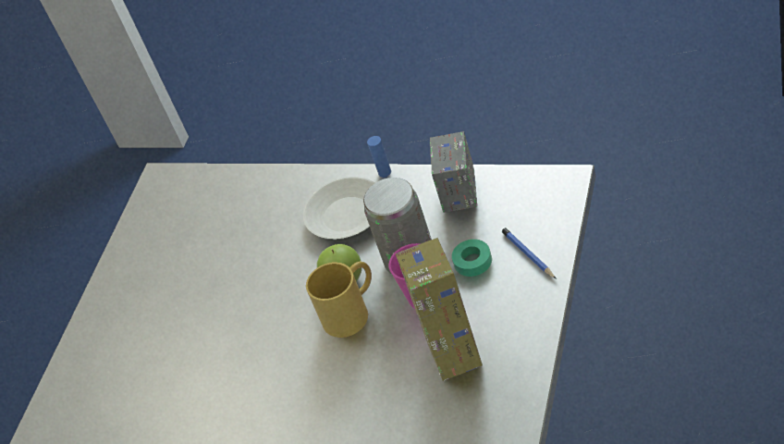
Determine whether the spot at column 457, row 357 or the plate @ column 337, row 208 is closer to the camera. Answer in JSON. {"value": "spot at column 457, row 357"}
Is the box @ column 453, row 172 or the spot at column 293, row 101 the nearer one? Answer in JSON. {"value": "box @ column 453, row 172"}
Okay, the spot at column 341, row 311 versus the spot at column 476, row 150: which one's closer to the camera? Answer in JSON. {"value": "spot at column 341, row 311"}
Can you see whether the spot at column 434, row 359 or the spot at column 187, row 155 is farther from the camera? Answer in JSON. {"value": "spot at column 187, row 155"}
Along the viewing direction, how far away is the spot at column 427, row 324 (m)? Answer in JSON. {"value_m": 1.88}
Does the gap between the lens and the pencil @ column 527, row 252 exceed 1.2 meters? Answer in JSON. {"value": true}
